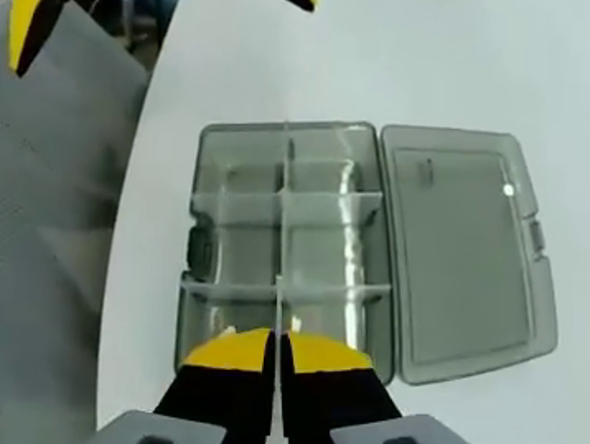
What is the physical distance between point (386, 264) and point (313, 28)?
0.832 feet

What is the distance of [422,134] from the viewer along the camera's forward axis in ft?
0.74

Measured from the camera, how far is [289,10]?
0.33m

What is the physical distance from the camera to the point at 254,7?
335 mm

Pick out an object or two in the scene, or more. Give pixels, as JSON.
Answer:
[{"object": "box", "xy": [285, 236]}, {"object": "small clear divider", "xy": [277, 311]}]

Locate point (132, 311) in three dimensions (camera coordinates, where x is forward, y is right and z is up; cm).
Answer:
(22.7, -11.5, -6.7)

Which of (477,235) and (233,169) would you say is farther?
(233,169)

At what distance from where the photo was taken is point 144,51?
102.9 cm

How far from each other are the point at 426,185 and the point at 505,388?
160 mm

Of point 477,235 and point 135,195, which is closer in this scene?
point 477,235

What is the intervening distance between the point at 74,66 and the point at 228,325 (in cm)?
24.6

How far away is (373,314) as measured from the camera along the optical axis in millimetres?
210

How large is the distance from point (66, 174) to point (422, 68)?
13.10 inches

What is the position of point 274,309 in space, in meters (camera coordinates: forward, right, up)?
(0.224, -0.013, -0.057)

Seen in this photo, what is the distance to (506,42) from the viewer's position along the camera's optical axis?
1.005 feet

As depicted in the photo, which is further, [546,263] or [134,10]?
[134,10]

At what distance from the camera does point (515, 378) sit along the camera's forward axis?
0.645ft

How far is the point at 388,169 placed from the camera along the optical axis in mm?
215
